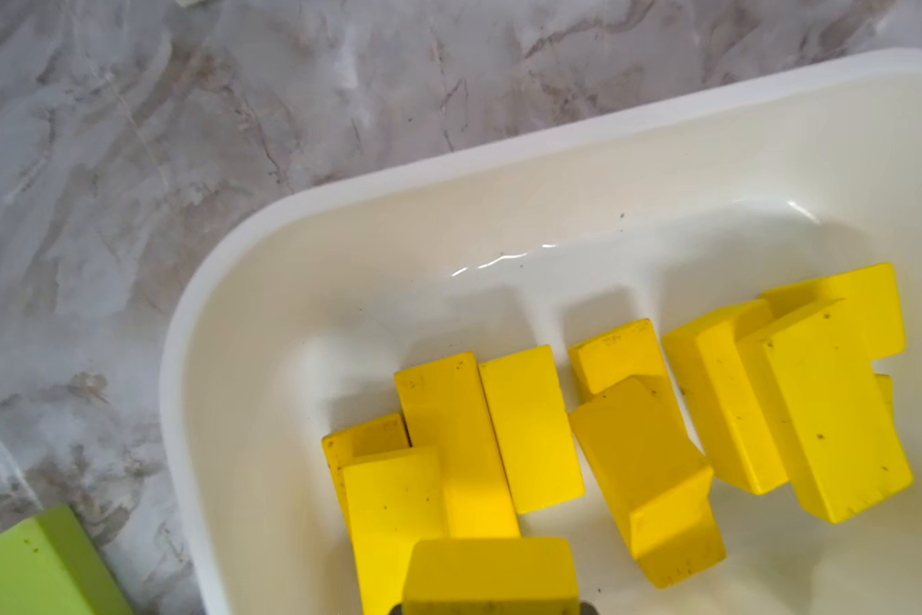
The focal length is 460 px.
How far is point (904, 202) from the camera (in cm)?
13.8
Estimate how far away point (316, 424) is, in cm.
16.4
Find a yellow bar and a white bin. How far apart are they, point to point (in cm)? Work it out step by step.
Yellow bar: at (523, 391), depth ≈ 15.1 cm
White bin: at (668, 207), depth ≈ 15.9 cm
Difference across the image ≈ 7.8 cm
Depth difference = 15.9 - 15.1 = 0.8 cm
Straight-line distance = √(difference across the image² + depth difference²) = √(7.8² + 0.8²) = 7.8 cm
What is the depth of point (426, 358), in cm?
16.6
